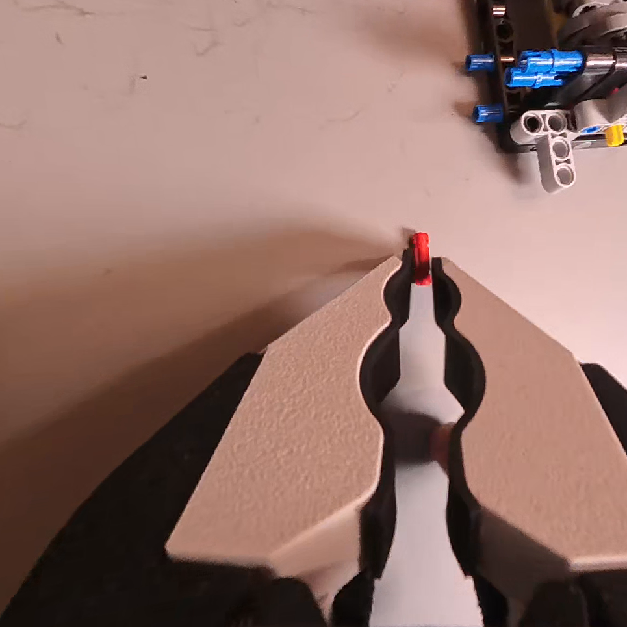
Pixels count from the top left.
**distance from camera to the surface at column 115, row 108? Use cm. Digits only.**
15.3

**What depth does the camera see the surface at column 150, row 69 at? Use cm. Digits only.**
15.4

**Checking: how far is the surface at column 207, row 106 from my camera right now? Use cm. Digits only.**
15.4

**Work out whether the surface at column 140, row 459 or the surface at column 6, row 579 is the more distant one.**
surface at column 6, row 579

